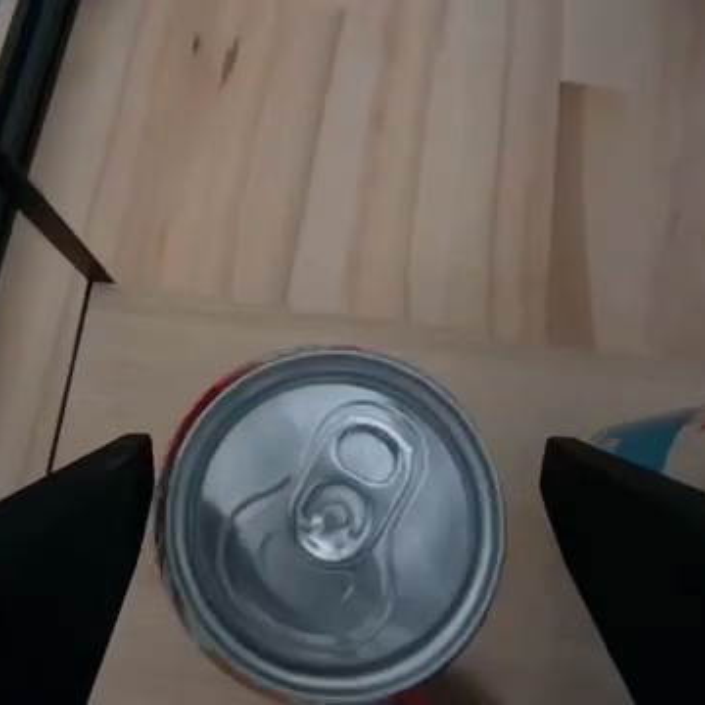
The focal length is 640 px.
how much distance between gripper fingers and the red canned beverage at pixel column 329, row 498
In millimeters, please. ~9 mm
